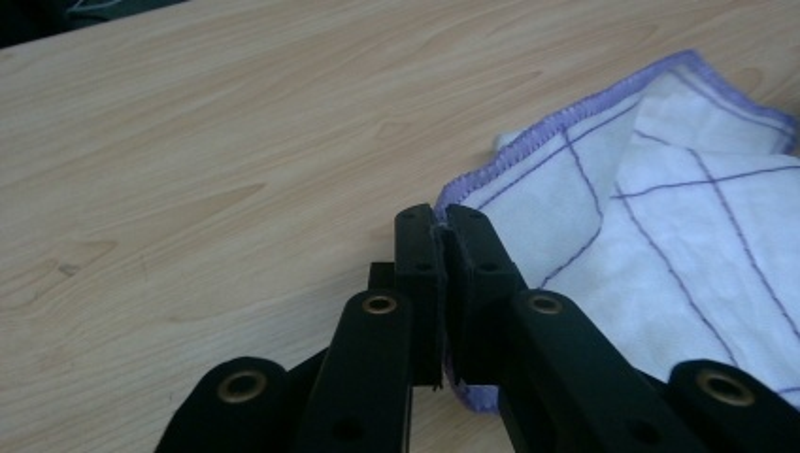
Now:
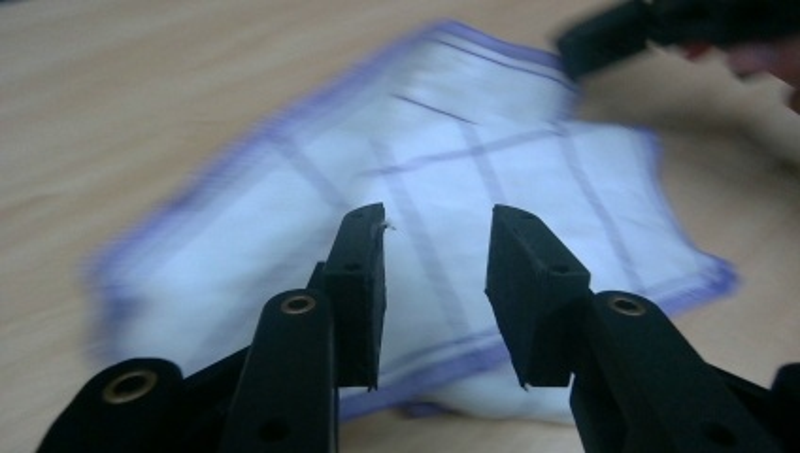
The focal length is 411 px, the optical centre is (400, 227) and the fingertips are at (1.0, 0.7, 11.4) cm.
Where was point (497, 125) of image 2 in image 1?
[722, 155]
